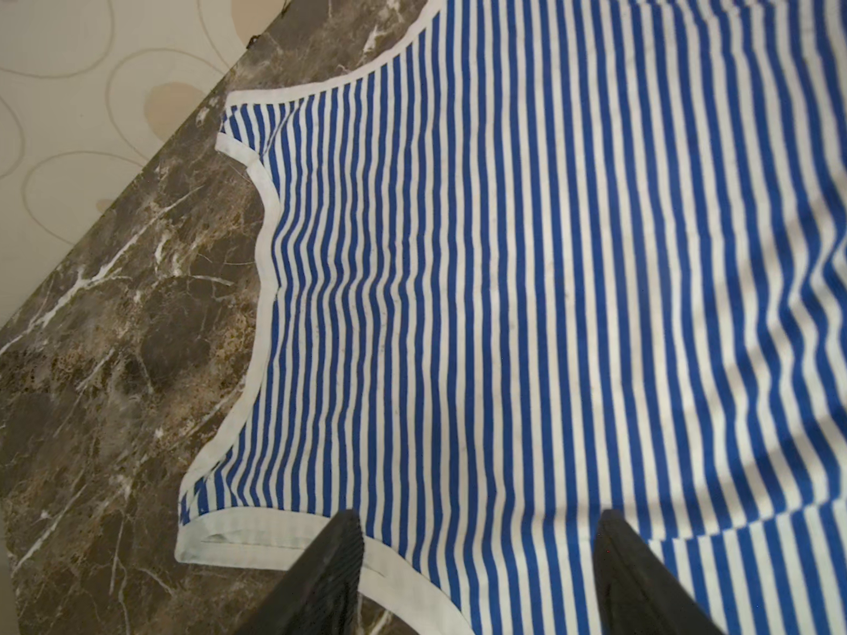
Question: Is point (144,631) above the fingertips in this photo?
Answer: No

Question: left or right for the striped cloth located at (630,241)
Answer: Right

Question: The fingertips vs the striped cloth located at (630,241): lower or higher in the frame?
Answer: Lower

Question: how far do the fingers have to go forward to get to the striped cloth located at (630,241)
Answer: Approximately 4.3 inches

